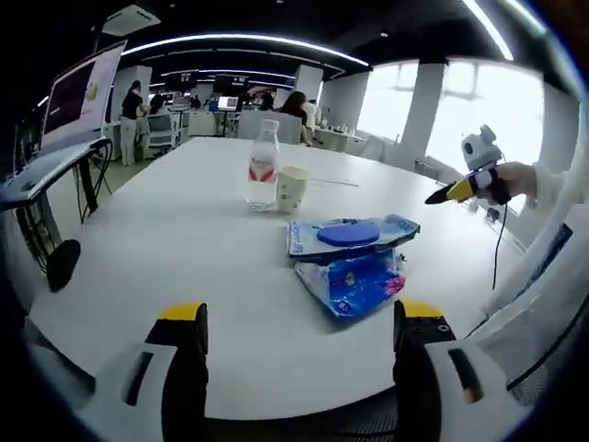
Operator: Checking: how far is the spot at pixel <398, 141> from my camera right now (m)?
Robot: 2.95
Operator: How far off is the spot at pixel <295, 87> from whoever took this picture (m)?
Robot: 4.85
Operator: Could you check which is nearer to the camera, the spot at pixel <322, 214> or the spot at pixel <335, 141>?
Robot: spot at pixel <322, 214>
Operator: What distance is there between the spot at pixel <322, 214> and the spot at pixel <355, 141> (m)?
Robot: 3.27
Operator: What is the distance between the spot at pixel <381, 83> and the spot at pixel <335, 141>, measured point to point (m)?
Robot: 2.15
Operator: Who is nearer to the camera, the spot at pixel <355, 141> or the spot at pixel <329, 108>?
Robot: spot at pixel <355, 141>
Operator: What's the distance to the spot at pixel <381, 83> from the camera position (m)?
Robot: 3.29
